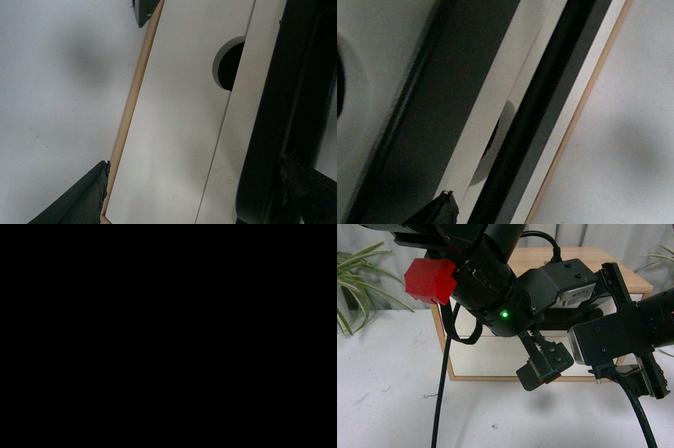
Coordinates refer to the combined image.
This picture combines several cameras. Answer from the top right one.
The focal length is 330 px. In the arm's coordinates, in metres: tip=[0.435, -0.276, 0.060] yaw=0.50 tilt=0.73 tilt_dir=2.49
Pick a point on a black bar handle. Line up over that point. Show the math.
Black bar handle: at (532, 132)
Where the gripper would land: (628, 183)
Error right in the picture: about -0.006 m
Error up in the picture: about 0.017 m
Picture right, in the arm's axes = (cos(yaw), sin(yaw)) = (cos(0.50), sin(0.50)) = (0.878, 0.479)
Picture up, in the arm's axes = (-sin(yaw), cos(yaw)) = (-0.479, 0.878)
Move = error right * picture right + error up * picture up = -0.006 * (0.878, 0.479) + 0.017 * (-0.479, 0.878) = (-0.013, 0.012) m
New position = tip + move = (0.435, -0.276) + (-0.013, 0.012) = (0.422, -0.264) m
Length of the move = sqrt((-0.013)^2 + 0.012^2) = 0.018 m
Already lined up (within 0.02 m)? 0.018 < 0.02, so yes
